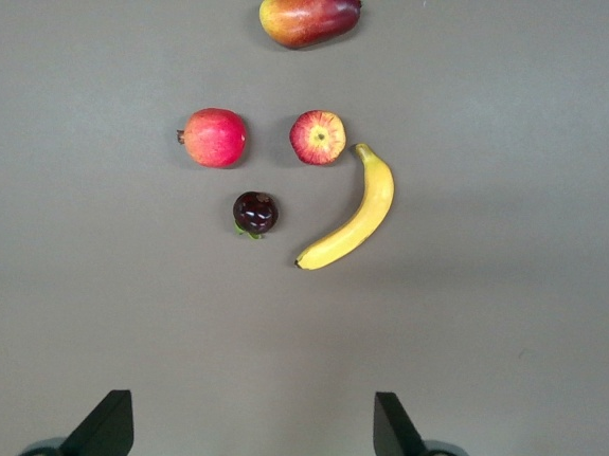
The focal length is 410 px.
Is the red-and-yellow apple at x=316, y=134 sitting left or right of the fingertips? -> right
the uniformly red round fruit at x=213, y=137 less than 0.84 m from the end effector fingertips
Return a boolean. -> true
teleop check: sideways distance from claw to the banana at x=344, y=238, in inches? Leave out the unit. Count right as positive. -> 3.9
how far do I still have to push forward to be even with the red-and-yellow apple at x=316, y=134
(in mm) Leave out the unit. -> 359
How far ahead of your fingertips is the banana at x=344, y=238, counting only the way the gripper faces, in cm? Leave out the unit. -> 40.6
